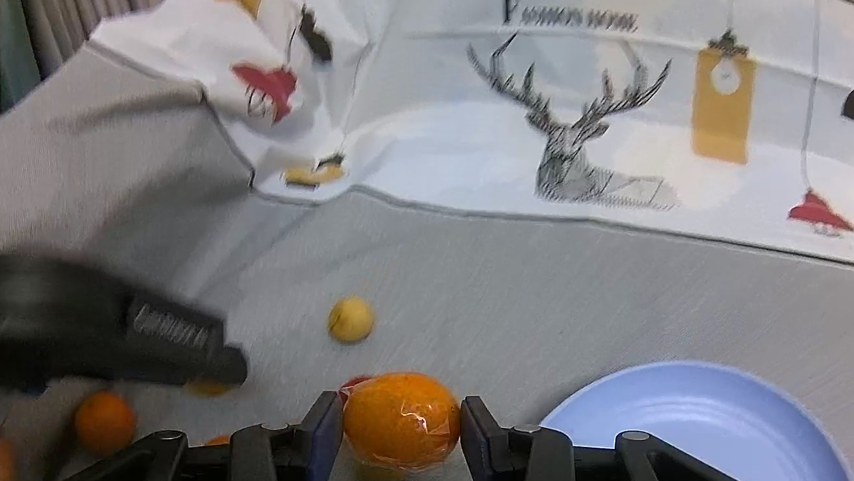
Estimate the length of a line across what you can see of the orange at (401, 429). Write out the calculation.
Actual size ~ 2.8 cm
Opposite edges: (401, 373), (401, 468)
Size in the image = 468 - 373 = 95 px
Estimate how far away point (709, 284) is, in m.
0.29
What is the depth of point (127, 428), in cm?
25.5
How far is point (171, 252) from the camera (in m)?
0.34
